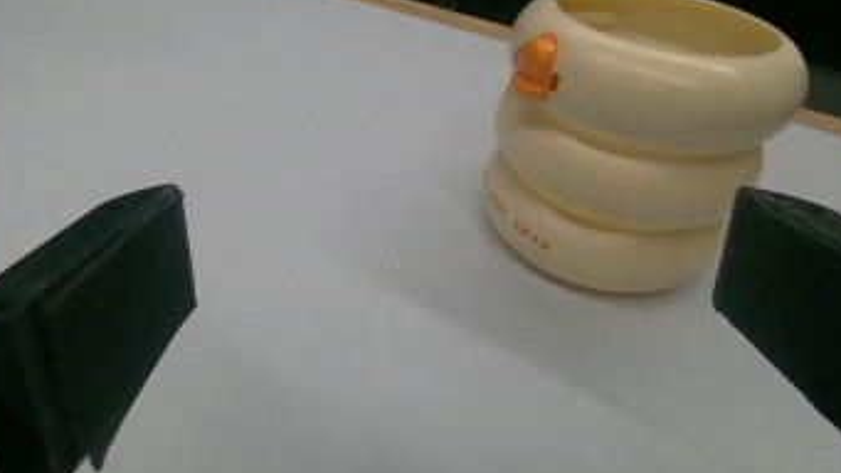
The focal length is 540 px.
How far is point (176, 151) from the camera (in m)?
0.274
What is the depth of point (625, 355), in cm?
19.1
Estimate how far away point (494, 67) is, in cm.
39.9
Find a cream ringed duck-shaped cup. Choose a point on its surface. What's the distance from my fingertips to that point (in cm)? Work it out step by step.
Where the fingertips would meet: pixel (451, 220), depth ≈ 11.2 cm
Cream ringed duck-shaped cup: pixel (637, 141), depth ≈ 17.1 cm
Ahead = object depth - fingertip depth = 17.1 - 11.2 = 5.9 cm
Right of the fingertips ≈ 6.4 cm
Down from the fingertips ≈ -2.2 cm
Total distance = √(ahead² + right² + down²) = √(5.9² + 6.4² + (-2.2)²) = 9.0 cm
